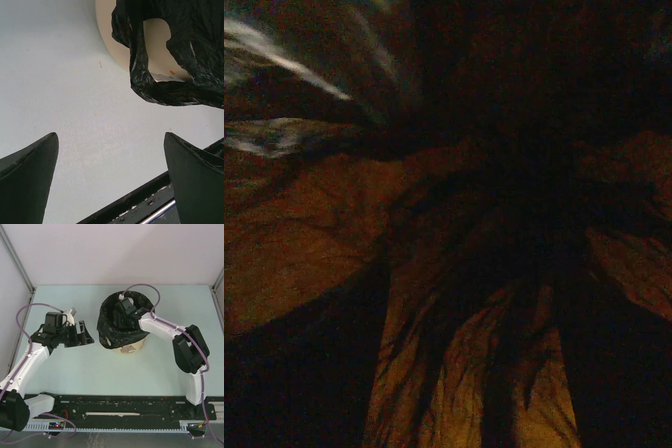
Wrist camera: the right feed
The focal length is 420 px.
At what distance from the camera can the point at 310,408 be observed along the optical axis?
8.0cm

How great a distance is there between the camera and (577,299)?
114 mm

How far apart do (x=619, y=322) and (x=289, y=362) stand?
0.216 feet

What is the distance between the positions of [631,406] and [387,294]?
90 mm

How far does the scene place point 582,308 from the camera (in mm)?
109

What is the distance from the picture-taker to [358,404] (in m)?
0.114

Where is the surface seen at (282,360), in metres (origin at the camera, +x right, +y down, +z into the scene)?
(-0.027, 0.022, 0.070)

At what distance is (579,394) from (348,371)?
0.205 ft

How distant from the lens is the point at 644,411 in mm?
70

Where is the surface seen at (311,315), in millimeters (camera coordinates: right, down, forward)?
(-30, 21, 96)

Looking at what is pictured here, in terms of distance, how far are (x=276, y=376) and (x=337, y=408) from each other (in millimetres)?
34

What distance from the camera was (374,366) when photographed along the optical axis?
12.9 centimetres

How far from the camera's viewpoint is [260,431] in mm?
62

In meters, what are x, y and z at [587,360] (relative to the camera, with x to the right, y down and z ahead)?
(0.036, 0.035, 0.104)

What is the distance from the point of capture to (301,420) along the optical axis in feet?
0.251

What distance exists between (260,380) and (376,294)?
70 mm

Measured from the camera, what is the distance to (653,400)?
6.7cm
